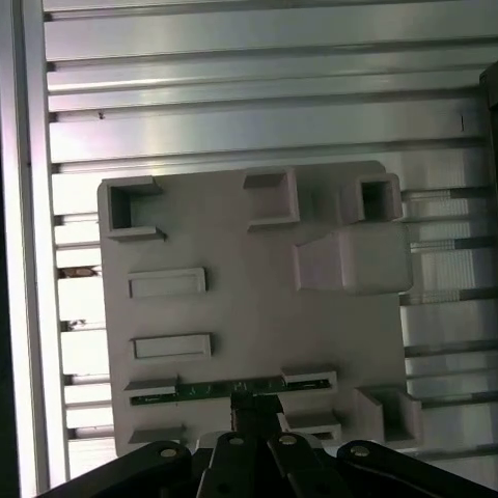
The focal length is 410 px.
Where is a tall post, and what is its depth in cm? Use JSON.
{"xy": [352, 260], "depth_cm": 16.7}
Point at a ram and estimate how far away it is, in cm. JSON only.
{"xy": [200, 390], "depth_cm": 28.8}
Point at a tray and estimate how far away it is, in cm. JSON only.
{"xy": [211, 229], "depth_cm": 30.3}
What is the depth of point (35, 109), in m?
0.311
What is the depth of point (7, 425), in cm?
110.5
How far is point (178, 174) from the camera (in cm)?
30.6
